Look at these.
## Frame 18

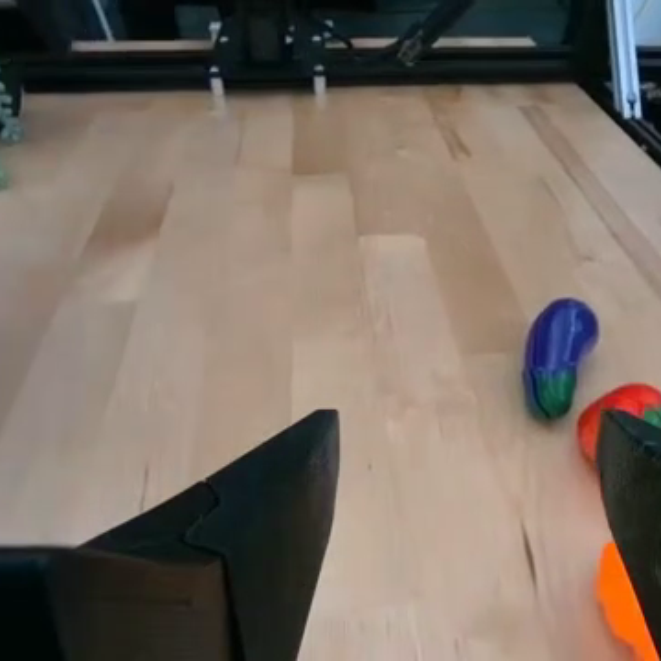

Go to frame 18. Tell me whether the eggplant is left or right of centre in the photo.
right
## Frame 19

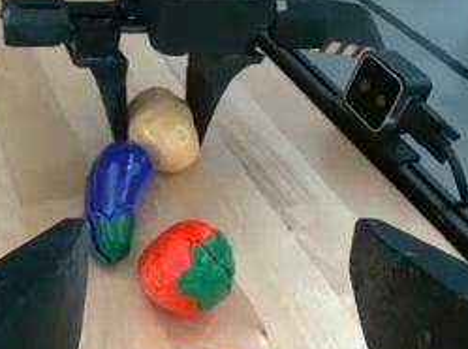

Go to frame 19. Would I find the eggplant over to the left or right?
left
